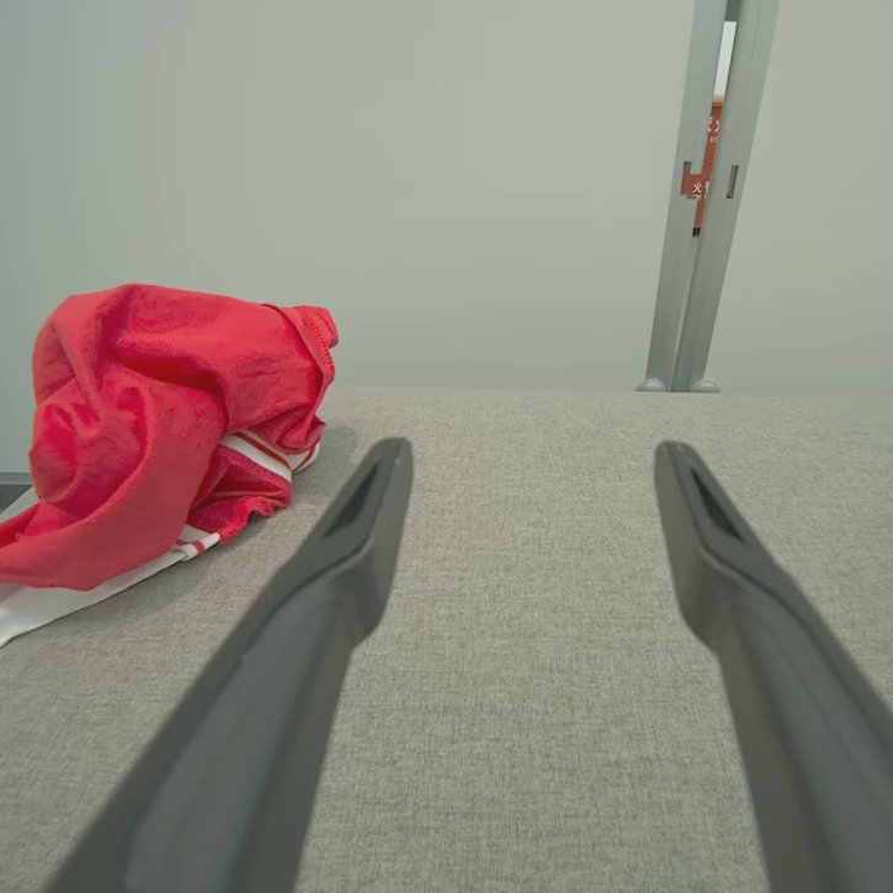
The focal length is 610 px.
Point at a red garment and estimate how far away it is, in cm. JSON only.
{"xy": [174, 367], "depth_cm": 27.6}
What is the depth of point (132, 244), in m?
0.685
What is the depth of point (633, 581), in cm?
27.7
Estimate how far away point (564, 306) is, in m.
0.729
